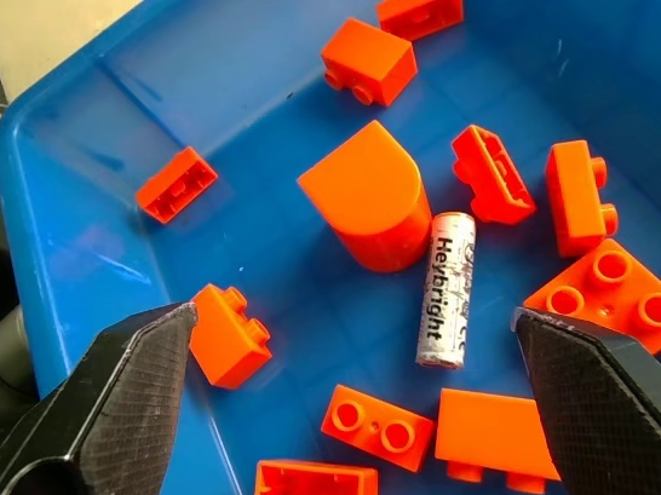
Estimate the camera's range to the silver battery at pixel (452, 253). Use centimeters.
14.2 cm
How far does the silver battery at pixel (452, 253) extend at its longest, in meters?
0.046 m
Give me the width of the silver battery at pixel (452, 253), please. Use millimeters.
13 mm
